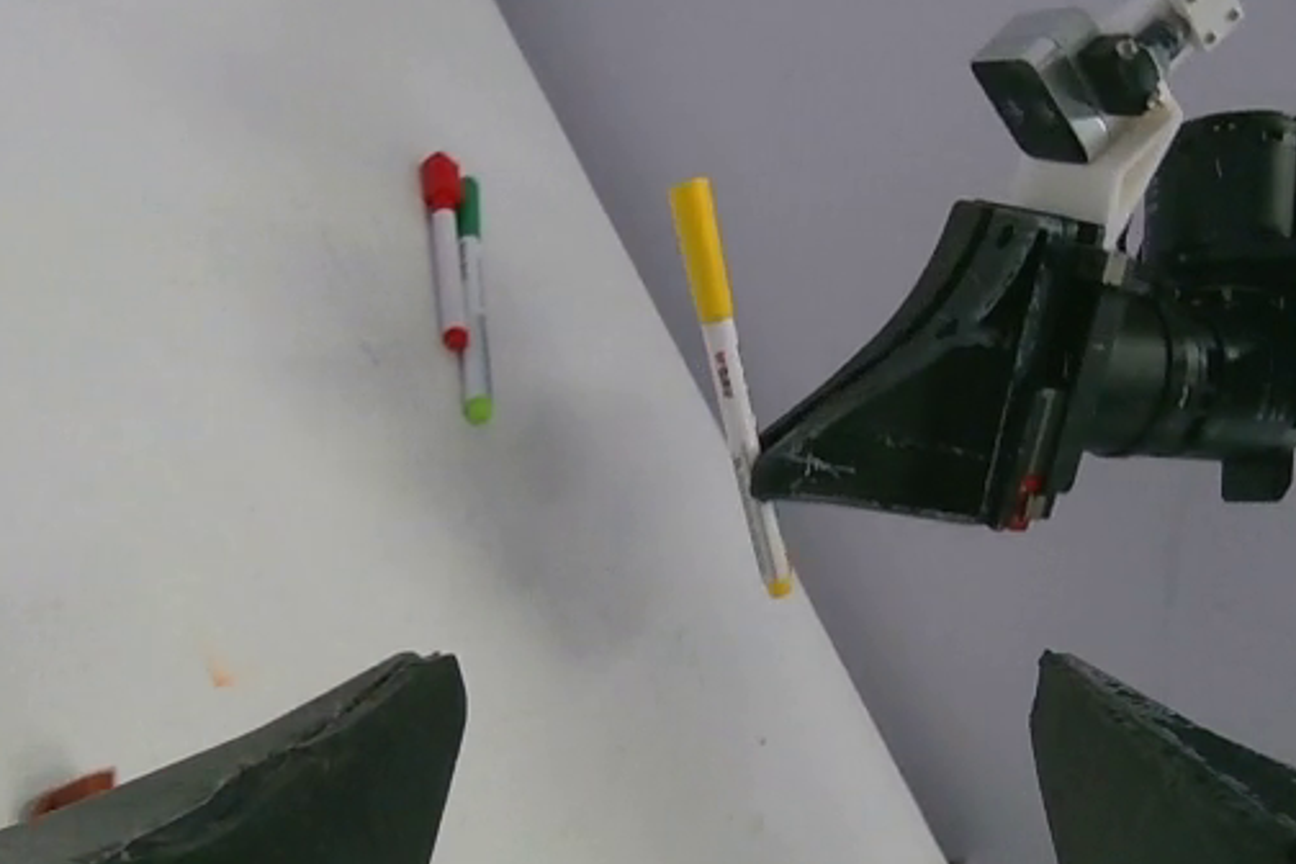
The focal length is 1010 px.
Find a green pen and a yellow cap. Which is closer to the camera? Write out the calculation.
Green pen: at (471, 363), depth ≈ 40.9 cm
Yellow cap: at (690, 196), depth ≈ 28.9 cm
Comparison: 28.9 < 40.9
Closer: yellow cap
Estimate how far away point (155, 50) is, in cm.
33.0
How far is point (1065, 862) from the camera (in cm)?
13.0
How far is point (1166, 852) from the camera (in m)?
0.099
